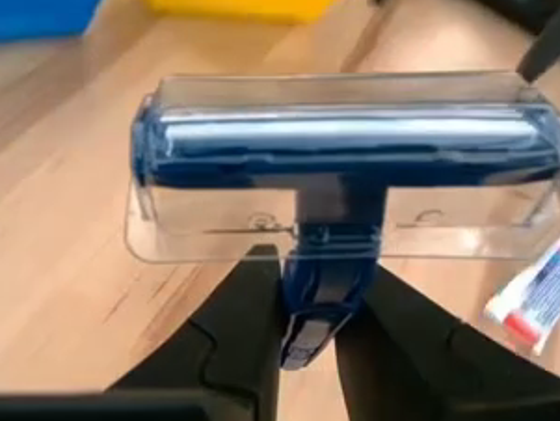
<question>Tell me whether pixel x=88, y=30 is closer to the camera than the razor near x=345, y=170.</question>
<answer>No</answer>
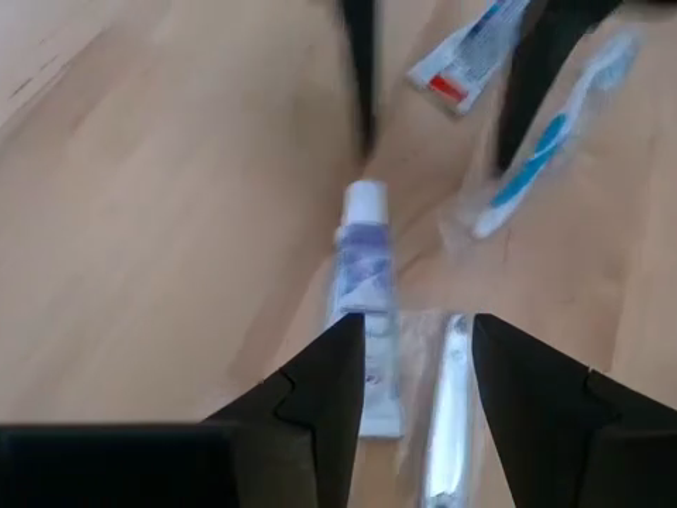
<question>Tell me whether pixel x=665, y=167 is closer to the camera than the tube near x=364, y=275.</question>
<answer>No</answer>
